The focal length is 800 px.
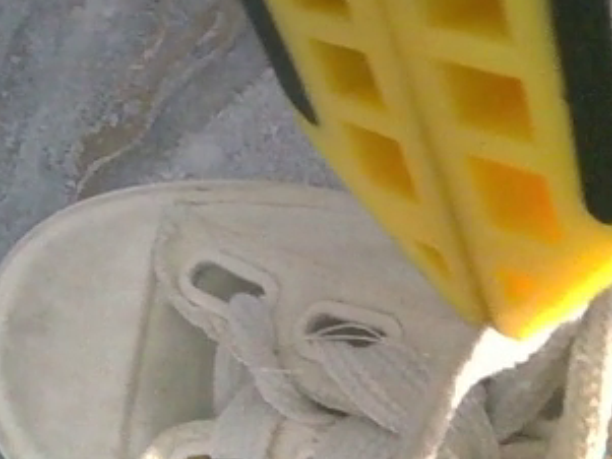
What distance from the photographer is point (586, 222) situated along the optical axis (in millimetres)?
69

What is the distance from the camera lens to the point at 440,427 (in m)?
0.10

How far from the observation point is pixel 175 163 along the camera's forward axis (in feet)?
0.78

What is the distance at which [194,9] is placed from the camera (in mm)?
248

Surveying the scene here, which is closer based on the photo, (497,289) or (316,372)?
(497,289)

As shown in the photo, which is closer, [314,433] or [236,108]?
[314,433]

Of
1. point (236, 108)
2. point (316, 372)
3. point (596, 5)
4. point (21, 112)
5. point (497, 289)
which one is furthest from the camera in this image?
point (21, 112)

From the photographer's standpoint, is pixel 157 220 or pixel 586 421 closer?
pixel 586 421

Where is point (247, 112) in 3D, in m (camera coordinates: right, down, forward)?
(-0.017, -0.034, 0.235)

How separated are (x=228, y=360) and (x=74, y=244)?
4.7 cm

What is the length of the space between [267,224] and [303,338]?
29mm

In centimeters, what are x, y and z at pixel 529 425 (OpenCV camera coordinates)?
(3.4, 3.0, 11.9)

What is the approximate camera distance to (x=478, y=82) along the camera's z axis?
7.4 centimetres

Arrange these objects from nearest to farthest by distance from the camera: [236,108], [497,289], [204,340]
[497,289]
[204,340]
[236,108]

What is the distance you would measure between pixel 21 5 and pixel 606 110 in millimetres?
246

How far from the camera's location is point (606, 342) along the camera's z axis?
10.9cm

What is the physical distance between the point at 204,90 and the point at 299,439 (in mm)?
123

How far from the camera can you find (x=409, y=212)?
0.09 meters

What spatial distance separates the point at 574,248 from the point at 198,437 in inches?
4.32

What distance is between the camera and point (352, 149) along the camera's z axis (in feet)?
0.31

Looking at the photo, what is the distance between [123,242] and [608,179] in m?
0.13

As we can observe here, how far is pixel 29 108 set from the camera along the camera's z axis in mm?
257

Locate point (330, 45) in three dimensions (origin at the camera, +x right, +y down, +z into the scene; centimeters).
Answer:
(0.3, -2.0, 8.7)
